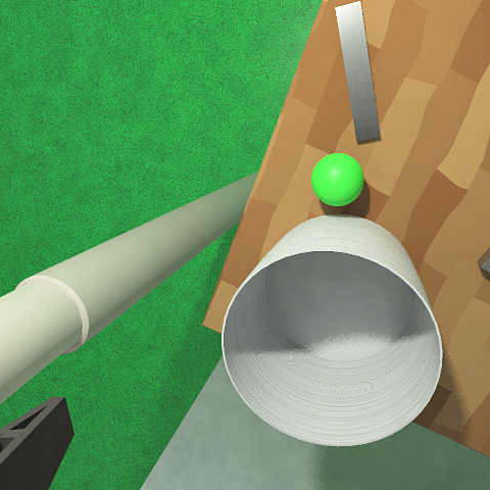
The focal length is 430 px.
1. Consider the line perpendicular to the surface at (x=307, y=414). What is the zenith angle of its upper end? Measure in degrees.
89
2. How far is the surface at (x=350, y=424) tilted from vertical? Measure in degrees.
1
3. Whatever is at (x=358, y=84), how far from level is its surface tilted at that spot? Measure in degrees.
0
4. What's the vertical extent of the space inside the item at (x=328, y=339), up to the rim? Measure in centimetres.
11
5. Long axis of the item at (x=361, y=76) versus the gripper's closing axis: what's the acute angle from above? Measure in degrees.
80
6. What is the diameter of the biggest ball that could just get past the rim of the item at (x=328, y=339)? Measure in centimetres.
14
